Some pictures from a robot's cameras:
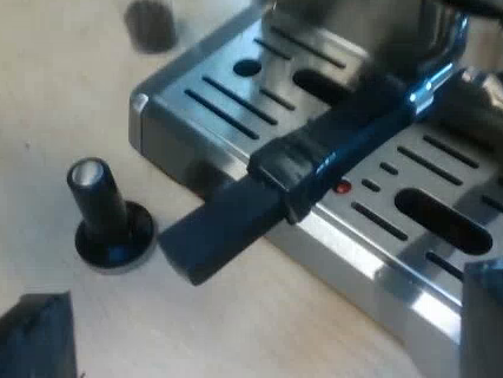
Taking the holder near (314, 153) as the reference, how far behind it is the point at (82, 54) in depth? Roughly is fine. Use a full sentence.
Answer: The additional distance from the camera to the point at (82, 54), beyond the holder near (314, 153), is 0.30 meters.
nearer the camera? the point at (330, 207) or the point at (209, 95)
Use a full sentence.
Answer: In the comparison between the point at (330, 207) and the point at (209, 95), the closer to the camera is the point at (330, 207).
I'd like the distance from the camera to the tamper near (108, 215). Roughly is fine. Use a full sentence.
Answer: The tamper near (108, 215) lies at roughly 0.42 meters from the camera.
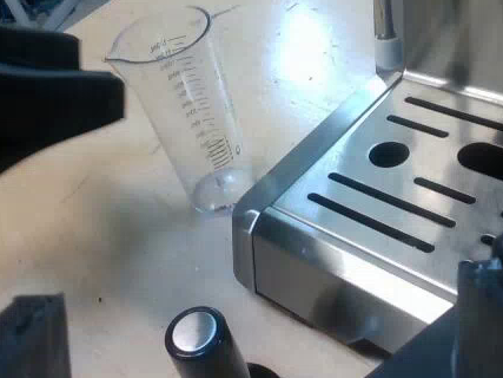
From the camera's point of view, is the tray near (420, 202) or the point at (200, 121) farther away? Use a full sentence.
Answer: Of the point at (200, 121) and the tray near (420, 202), the more remote from the camera is the point at (200, 121).
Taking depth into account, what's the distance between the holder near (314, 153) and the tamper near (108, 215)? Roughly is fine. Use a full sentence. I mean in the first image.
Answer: Between the holder near (314, 153) and the tamper near (108, 215), the distance is 0.18 meters.
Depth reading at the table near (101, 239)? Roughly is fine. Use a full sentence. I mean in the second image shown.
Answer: The table near (101, 239) has a depth from the camera of 0.43 meters.
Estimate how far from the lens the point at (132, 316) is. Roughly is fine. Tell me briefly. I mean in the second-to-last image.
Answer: The point at (132, 316) sits 0.43 meters from the camera.
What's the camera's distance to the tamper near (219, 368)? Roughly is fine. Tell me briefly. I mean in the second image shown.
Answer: The camera depth at the tamper near (219, 368) is 0.27 meters.
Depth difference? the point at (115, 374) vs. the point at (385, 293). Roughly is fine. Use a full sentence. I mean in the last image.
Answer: Relative to the point at (385, 293), the point at (115, 374) is further back by 0.07 meters.
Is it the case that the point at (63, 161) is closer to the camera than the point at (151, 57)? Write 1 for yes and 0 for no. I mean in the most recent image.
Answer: 0
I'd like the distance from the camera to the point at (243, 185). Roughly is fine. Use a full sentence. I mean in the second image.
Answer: The point at (243, 185) lies at roughly 0.42 meters from the camera.
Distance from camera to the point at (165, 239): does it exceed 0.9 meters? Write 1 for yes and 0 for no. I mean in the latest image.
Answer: 0
